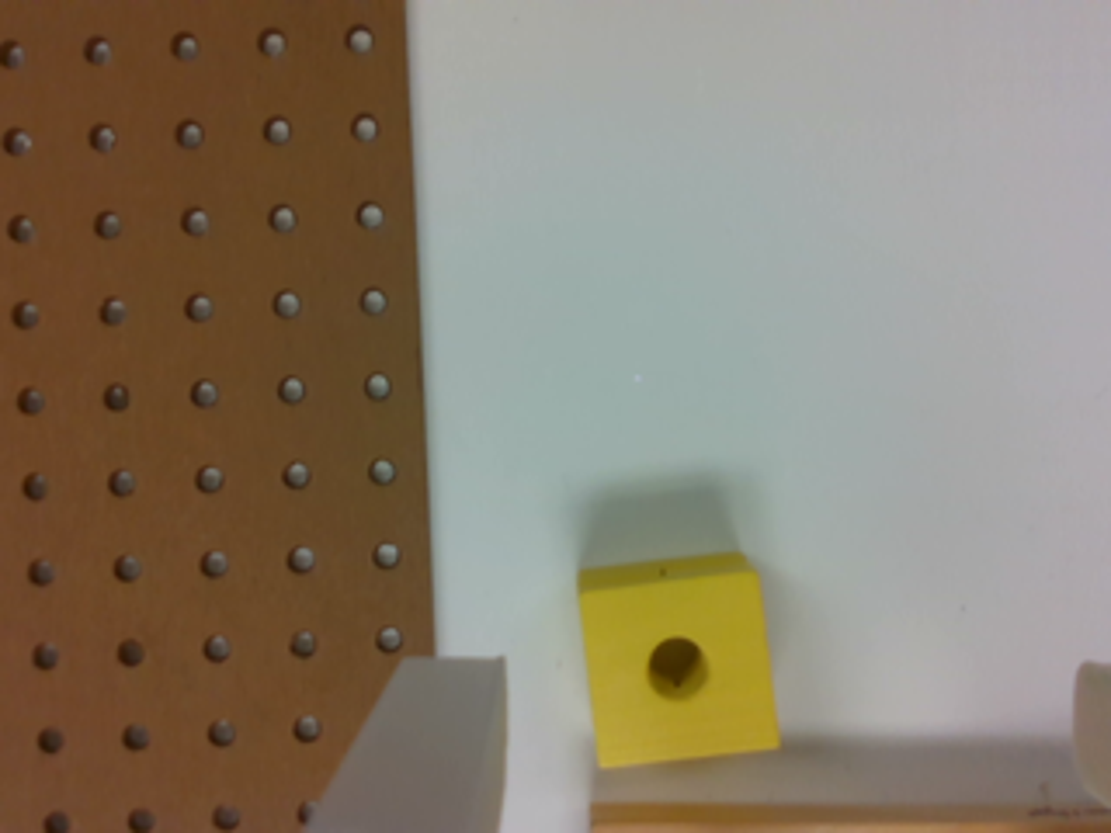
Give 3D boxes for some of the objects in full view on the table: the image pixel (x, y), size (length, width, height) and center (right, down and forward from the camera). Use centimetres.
1. yellow cube: [678, 668], [5.2, 4.9, 2.9], [3.4, 6.7, 30.5] cm

